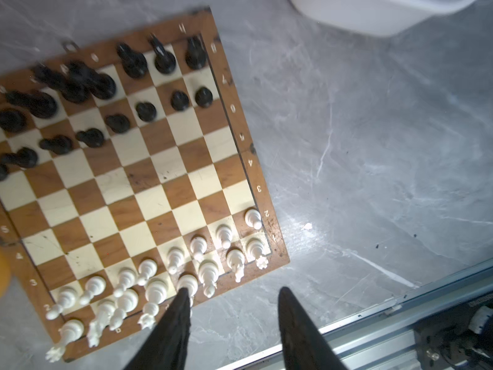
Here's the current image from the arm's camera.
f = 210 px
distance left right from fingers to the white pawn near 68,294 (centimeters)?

left by 14.8 centimeters

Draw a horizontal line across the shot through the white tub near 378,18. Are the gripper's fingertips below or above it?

below

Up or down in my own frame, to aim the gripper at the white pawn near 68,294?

down

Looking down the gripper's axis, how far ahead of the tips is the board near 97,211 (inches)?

3.8 inches

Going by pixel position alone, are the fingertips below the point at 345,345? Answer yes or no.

no

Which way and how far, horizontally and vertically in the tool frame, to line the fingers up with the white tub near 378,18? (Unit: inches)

right by 4.9 inches, up by 4.9 inches

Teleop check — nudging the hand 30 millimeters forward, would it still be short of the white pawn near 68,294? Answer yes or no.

yes

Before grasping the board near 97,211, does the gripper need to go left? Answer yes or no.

yes

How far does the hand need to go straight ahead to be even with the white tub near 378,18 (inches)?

5.9 inches

